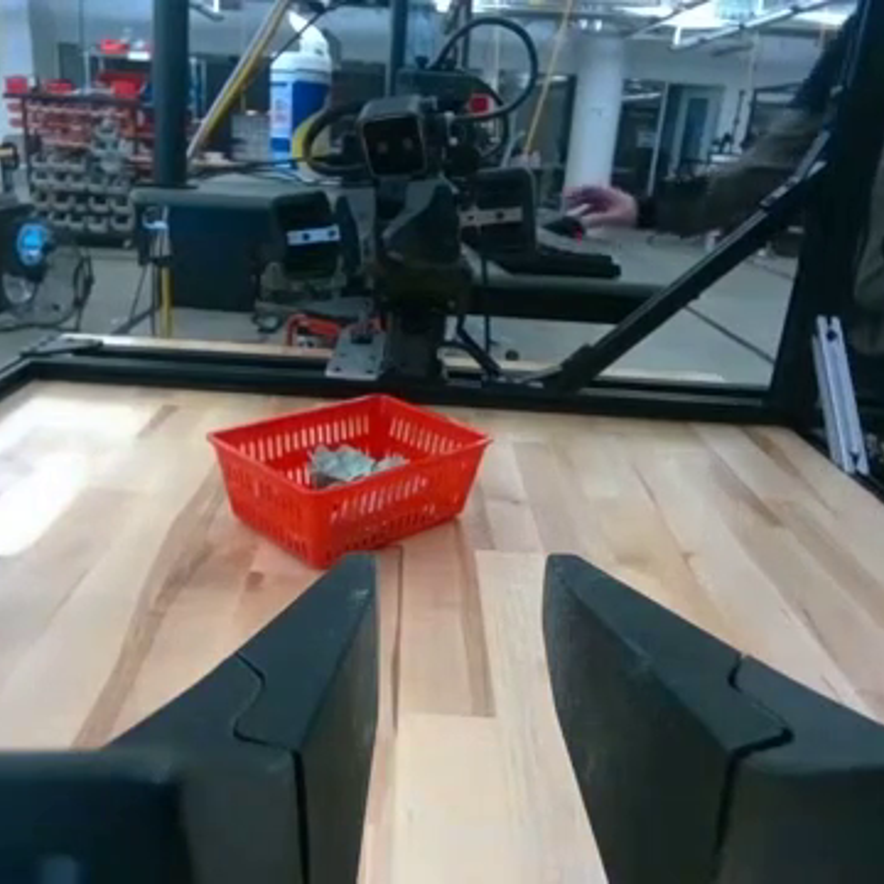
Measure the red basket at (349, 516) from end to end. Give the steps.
True size ≈ 15.4 cm
Endpoints: (234, 508), (485, 447)
Size in the image = √((485 − 234)² + (508 − 447)²) = 258 px
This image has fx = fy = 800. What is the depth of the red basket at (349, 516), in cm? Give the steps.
Distance from the camera = focal length × true size / size in the image = 800 × 15.4 / 258 = 47.8 cm
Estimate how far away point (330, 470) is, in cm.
50.1
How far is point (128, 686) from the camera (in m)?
0.340
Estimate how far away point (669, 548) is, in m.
0.478
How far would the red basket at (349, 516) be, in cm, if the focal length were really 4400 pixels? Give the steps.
Distance from the camera = focal length × true size / size in the image = 4400 × 15.4 / 258 = 262.6 cm
